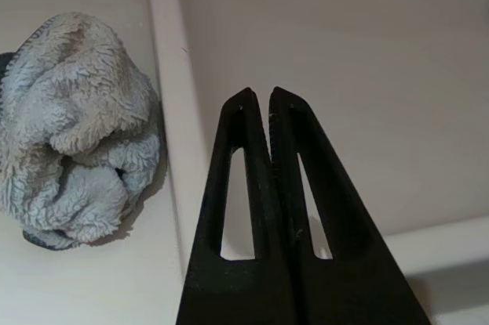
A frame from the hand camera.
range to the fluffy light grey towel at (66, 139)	215 mm.
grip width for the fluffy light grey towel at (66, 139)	81 mm.
